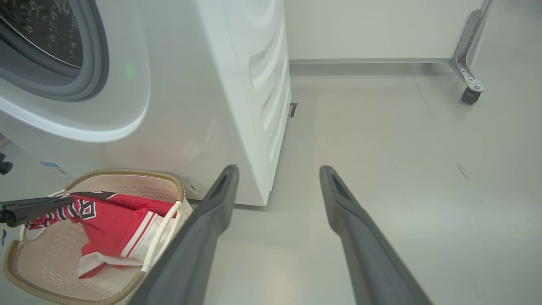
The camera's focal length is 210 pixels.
need distance the surface at (482, 120) to the surface at (45, 256)
No need to be exact. ~105 cm
Between the surface at (246, 208) and the surface at (103, 68), what's the distance? No need to be exact. ~35 cm
Looking at this photo, what's the depth of the surface at (103, 68)? No need to be exact. ~25 cm
